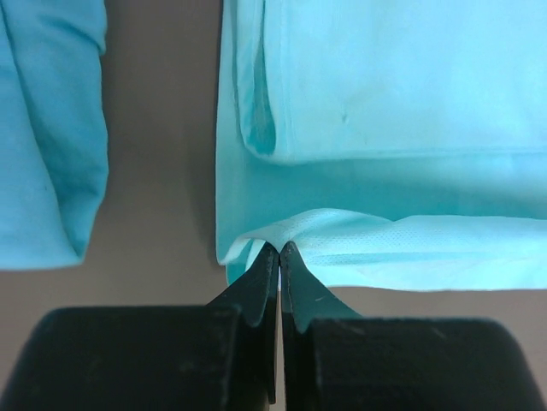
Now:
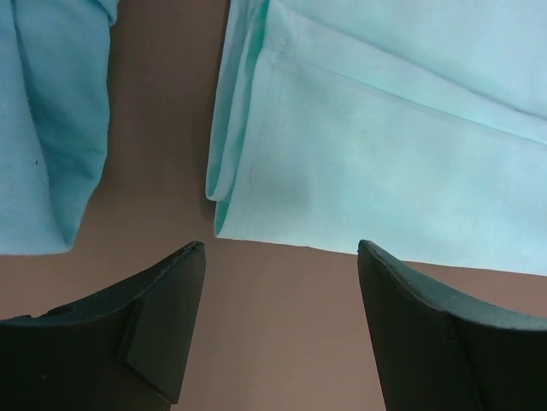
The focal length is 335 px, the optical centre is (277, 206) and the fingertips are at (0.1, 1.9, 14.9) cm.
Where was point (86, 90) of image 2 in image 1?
[84, 117]
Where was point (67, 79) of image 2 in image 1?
[66, 109]
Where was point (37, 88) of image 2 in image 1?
[40, 119]
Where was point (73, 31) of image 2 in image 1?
[68, 64]
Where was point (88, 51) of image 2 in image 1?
[83, 81]
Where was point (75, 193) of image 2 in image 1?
[83, 210]
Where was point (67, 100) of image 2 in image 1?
[68, 127]
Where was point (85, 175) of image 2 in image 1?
[91, 192]
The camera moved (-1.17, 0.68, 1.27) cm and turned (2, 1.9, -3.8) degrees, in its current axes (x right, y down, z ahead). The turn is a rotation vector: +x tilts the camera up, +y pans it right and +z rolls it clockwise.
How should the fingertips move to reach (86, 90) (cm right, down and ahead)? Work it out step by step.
Same point in image 1: (84, 117)
Lens distortion: small
Without the rotation = (84, 117) rotated by (-2, -1.9, 3.8) degrees = (77, 115)
Parallax in y = 115 − 90 = 25 px
Pixels from centre = 115 − 206 = -91 px
Depth = (focal length × move down − pixels from centre × move ahead) / parallax = (335 × 0.68 − (-91) × 1.27) / 25 = (227.8 − (-115.57)) / 25 = 343.37 / 25 = 13.7 cm
Right of the camera = (x − centre x) × depth / focal length = (86 − 277) × 13.7 / 335 = -7.8 cm
Down from the camera = (y − centre y) × depth / focal length = (90 − 206) × 13.7 / 335 = -4.7 cm
From the fingertips = (right, down, depth) − fingertips = (-7.8, -4.7, 13.7) − (0.1, 1.9, 14.9) = (-7.9, -6.6, -1.2) cm
Between the fingers? no
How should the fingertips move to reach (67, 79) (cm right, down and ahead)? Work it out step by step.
Same point in image 1: (66, 109)
Lens distortion: small
Without the rotation = (66, 109) rotated by (-2, -1.9, 3.8) degrees = (59, 105)
Parallax in y = 105 − 79 = 26 px
Pixels from centre = 105 − 206 = -101 px
Depth = (focal length × move down − pixels from centre × move ahead) / parallax = (335 × 0.68 − (-101) × 1.27) / 26 = (227.8 − (-128.27)) / 26 = 356.07 / 26 = 13.7 cm
Right of the camera ≈ -8.7 cm
Down from the camera ≈ -5.3 cm
From the fingertips = (right, down, depth) − fingertips = (-8.7, -5.3, 13.7) − (0.1, 1.9, 14.9) = (-8.8, -7.2, -1.2) cm
Between the fingers? no
